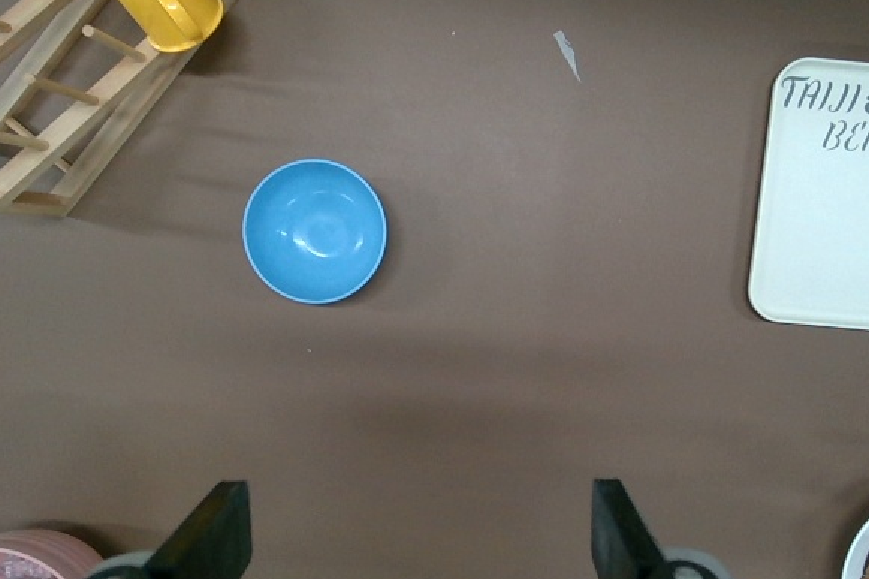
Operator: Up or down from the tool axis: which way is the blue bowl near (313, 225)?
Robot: up
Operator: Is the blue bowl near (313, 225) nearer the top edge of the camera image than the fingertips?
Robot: yes
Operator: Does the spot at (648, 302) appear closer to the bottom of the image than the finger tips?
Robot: no
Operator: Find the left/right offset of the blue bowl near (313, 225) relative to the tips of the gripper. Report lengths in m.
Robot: left by 0.135 m
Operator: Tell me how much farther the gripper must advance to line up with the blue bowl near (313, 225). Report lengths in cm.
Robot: 41.6 cm
